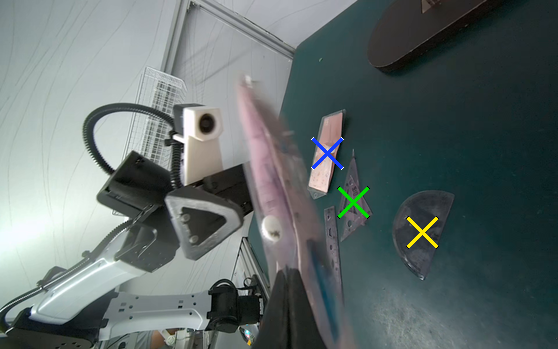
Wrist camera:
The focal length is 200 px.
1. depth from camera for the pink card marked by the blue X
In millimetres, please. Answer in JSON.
{"estimate_mm": 413}
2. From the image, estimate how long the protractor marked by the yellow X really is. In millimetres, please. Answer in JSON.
{"estimate_mm": 92}
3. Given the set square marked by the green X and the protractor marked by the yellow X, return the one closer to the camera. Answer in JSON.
{"estimate": "protractor"}
